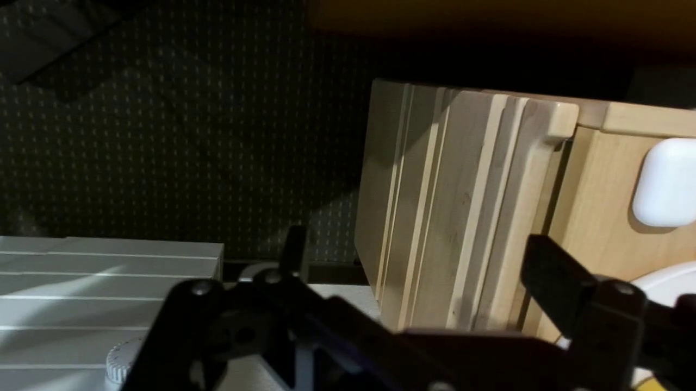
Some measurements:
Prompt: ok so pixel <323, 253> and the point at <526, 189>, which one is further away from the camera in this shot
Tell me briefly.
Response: That's pixel <323, 253>.

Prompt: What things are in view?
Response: Wooden slatted furniture, white slatted surface, dark dotted fabric, black gripper, white rounded object

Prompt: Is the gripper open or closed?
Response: The gripper is open.

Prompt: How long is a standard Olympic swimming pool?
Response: 50 metres

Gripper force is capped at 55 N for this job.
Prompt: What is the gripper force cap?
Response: 55 N

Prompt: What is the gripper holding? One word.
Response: Nothing

